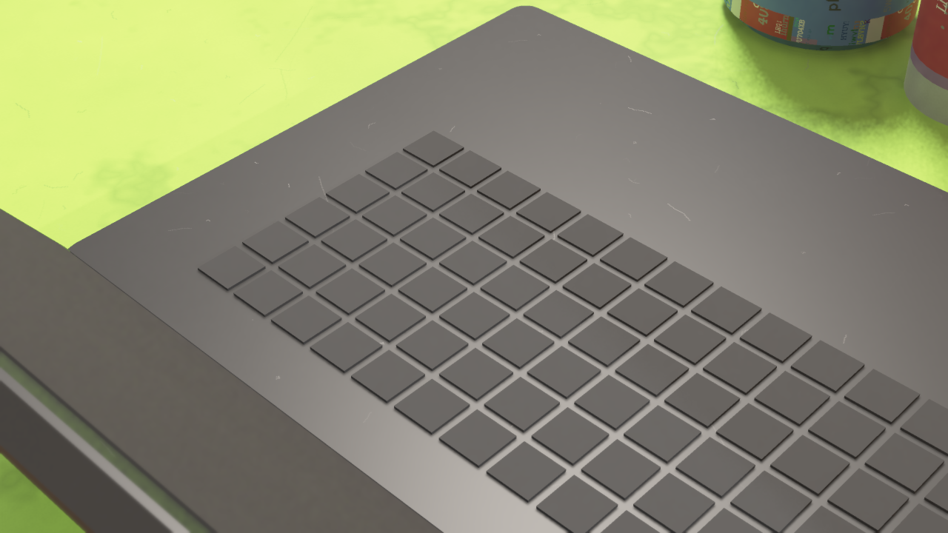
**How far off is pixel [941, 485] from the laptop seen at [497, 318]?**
Approx. 14.3cm.

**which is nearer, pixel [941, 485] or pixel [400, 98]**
Pixel [941, 485].

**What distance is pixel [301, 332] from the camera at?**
Approx. 45.3cm.

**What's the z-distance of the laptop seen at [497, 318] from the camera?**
Approx. 45.7cm.

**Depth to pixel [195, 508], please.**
Approx. 17.7cm.

